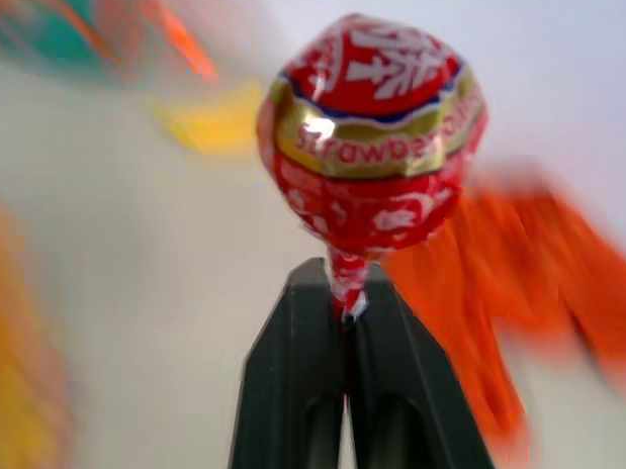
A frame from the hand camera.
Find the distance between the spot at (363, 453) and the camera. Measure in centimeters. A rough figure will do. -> roughly 6 cm
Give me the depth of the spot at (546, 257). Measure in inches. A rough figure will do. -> roughly 19 in
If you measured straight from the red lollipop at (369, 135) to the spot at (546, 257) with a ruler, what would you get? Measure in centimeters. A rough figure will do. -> roughly 50 cm
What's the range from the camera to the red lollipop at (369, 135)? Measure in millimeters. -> roughly 57 mm
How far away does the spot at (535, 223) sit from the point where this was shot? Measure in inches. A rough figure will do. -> roughly 20 in
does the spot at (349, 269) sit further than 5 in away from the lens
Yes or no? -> no
